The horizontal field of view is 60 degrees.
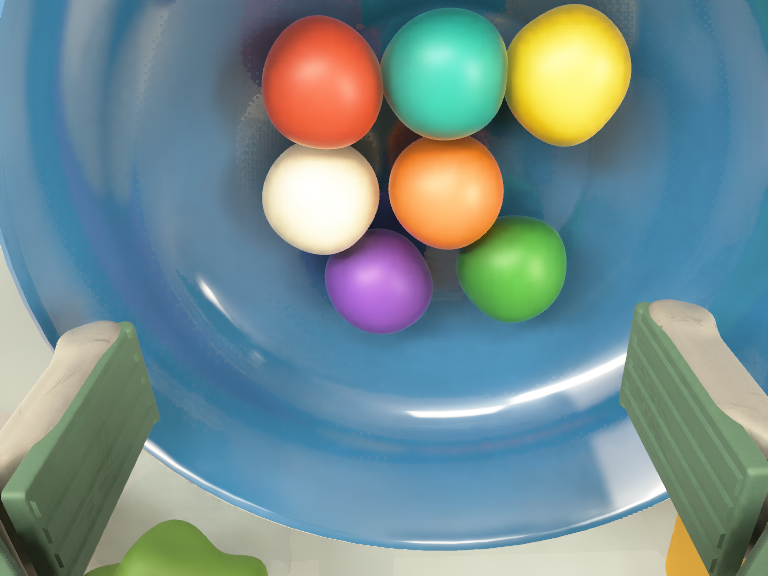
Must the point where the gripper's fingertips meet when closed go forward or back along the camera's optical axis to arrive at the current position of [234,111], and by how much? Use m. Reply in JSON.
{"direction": "forward", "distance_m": 0.024}

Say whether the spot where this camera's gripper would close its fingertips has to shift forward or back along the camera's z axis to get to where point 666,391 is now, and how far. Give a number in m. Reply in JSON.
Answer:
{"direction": "back", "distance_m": 0.020}

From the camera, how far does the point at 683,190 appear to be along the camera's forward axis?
167 millimetres

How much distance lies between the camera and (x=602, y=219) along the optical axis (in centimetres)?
17.7

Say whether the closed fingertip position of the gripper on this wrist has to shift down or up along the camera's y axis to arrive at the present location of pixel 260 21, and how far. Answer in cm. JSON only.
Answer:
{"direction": "up", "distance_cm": 7.4}

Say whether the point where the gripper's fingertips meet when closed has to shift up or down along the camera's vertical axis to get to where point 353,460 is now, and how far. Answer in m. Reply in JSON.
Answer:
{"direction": "down", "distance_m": 0.034}

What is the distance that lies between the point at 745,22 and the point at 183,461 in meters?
0.16

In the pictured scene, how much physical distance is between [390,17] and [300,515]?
0.12 m

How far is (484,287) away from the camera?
0.16 meters

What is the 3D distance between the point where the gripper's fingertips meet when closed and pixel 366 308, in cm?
3.0

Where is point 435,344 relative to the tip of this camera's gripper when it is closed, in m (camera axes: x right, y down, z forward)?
(0.015, 0.002, 0.059)

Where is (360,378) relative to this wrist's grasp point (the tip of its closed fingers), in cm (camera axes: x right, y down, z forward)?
(-0.7, 1.2, 5.9)

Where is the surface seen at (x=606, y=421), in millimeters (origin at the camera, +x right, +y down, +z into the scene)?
(60, 36, 182)

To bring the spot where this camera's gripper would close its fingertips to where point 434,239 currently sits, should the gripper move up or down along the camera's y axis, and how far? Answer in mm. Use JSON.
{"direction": "up", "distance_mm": 26}

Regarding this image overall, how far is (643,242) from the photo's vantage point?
0.18m

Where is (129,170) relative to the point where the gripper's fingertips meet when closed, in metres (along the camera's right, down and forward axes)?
(-0.059, -0.042, 0.019)

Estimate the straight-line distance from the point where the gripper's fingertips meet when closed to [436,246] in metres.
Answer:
0.04

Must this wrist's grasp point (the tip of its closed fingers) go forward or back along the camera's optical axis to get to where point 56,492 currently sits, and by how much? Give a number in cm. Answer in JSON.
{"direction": "back", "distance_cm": 3.5}

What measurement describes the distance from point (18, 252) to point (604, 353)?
0.482ft

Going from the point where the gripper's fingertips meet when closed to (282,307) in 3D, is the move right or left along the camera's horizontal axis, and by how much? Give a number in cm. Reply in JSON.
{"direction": "left", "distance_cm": 2.8}
